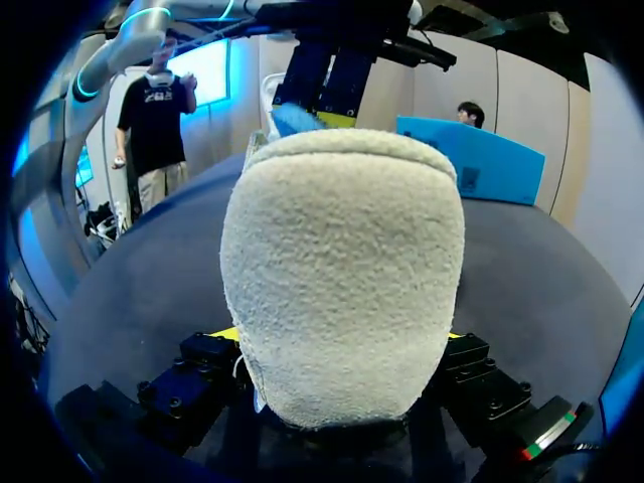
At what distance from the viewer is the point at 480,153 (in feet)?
0.98

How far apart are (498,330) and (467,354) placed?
0.341 ft

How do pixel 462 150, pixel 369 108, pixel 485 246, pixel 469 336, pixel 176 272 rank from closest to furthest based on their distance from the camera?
pixel 469 336, pixel 176 272, pixel 485 246, pixel 462 150, pixel 369 108

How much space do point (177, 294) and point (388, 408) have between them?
195 millimetres

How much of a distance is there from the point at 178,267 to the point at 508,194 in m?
0.60

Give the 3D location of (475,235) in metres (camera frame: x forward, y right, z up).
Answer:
(0.237, 0.185, 0.015)

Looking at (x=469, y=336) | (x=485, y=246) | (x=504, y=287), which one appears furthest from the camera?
(x=485, y=246)

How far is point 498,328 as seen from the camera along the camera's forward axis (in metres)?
0.12

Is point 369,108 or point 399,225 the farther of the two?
point 369,108

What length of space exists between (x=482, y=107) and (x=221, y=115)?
2.33 meters

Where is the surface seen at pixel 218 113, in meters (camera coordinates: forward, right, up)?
(1.439, -1.074, 1.234)

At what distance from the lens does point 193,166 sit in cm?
166.2

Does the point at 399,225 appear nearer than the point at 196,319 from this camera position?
Yes

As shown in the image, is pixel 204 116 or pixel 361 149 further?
pixel 204 116

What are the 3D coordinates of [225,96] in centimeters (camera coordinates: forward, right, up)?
(134.7, -98.5, 135.7)

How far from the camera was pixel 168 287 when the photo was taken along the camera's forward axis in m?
0.16

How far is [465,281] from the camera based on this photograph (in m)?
0.17

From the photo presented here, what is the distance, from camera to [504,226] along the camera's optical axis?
260mm

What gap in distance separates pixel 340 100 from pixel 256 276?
3.70 inches

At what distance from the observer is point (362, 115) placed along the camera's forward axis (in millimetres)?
1378

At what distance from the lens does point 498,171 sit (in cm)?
31.6

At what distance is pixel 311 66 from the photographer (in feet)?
0.28

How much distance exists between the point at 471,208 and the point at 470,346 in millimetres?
324
